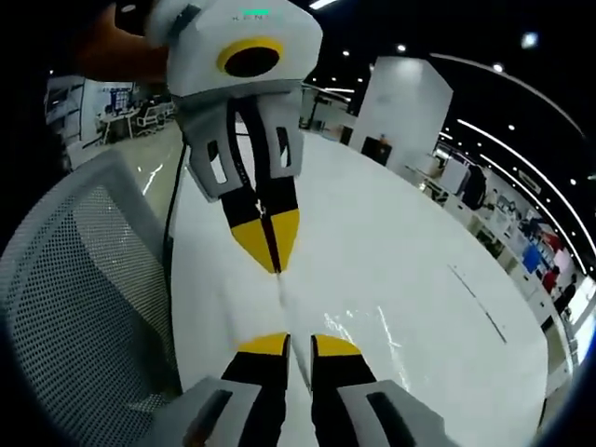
Q: What's the length of the vector from the point at (334, 212) to the zip bag at (372, 328)?
1. 11.0 inches
2. 22.1 inches
A: 1. 11.0 inches
Q: Need depth of the zip bag at (372, 328) from the camera.
1. 5.2 inches
2. 14.9 inches
3. 8.8 inches
A: 3. 8.8 inches
Q: i need the depth for the point at (345, 295)
1. 6.4 inches
2. 10.2 inches
A: 2. 10.2 inches
Q: Tell me how far into the scene the point at (180, 268) sits, measured from the camera.
1. 12.4 inches
2. 18.1 inches
3. 8.5 inches
4. 5.8 inches
A: 3. 8.5 inches
Q: For this image, determine the depth of the point at (383, 109).
1. 640.6 inches
2. 74.8 inches
3. 153.0 inches
4. 313.1 inches
A: 2. 74.8 inches
